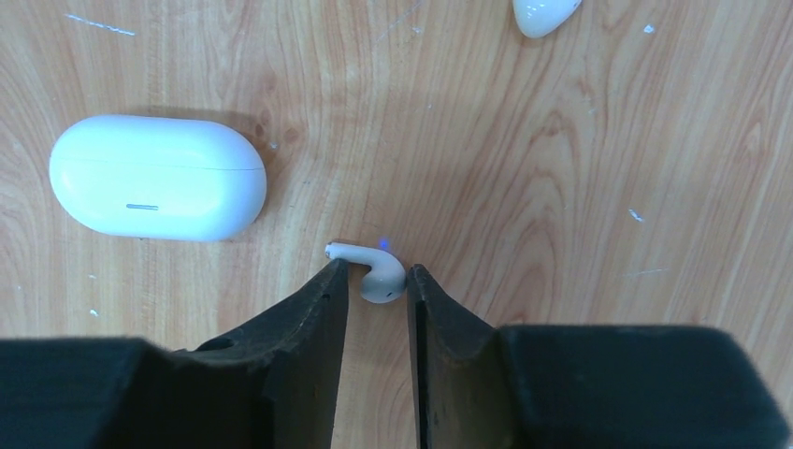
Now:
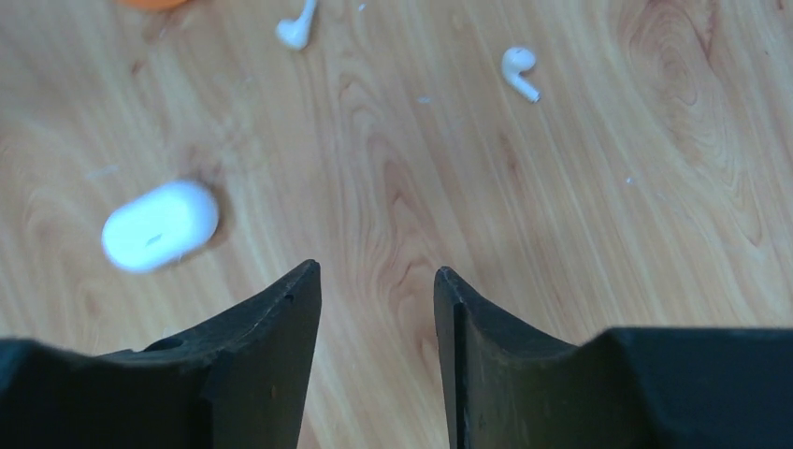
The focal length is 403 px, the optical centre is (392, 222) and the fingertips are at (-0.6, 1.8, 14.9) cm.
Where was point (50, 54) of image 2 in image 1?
out of view
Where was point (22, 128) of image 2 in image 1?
out of view
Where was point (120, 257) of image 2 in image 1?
[66, 202]
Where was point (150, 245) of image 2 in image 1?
[130, 211]
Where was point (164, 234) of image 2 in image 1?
[161, 208]
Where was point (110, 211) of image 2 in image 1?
[86, 112]
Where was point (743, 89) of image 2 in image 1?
out of view
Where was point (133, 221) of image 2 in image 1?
[116, 154]
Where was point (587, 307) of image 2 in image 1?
out of view
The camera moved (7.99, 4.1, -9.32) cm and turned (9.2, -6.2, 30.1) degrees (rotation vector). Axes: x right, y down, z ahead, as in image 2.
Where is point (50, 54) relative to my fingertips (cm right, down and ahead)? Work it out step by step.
Same point in image 1: out of view, so can't triangulate
Estimated depth ~ 24.1 cm
Right of the camera ~ -20.8 cm
Down from the camera ~ -10.2 cm
From the fingertips = (right, down, depth) - fingertips = (-20.8, -10.2, 24.1) - (-0.6, 1.8, 14.9) = (-20.2, -12.0, 9.2) cm
If I closed now, would that point be between the fingertips? no
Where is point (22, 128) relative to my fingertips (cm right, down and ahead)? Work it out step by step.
Same point in image 1: out of view, so can't triangulate
Estimated depth ~ 24.5 cm
Right of the camera ~ -22.8 cm
Down from the camera ~ -5.8 cm
From the fingertips = (right, down, depth) - fingertips = (-22.8, -5.8, 24.5) - (-0.6, 1.8, 14.9) = (-22.2, -7.6, 9.6) cm
If I closed now, would that point be between the fingertips? no
